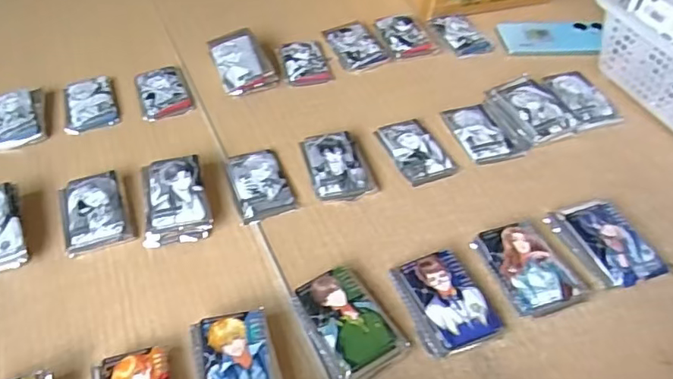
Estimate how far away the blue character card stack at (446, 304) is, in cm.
47.7
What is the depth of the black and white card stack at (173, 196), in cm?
55.0
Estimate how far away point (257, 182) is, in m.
0.574
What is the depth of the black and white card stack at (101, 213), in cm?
54.7
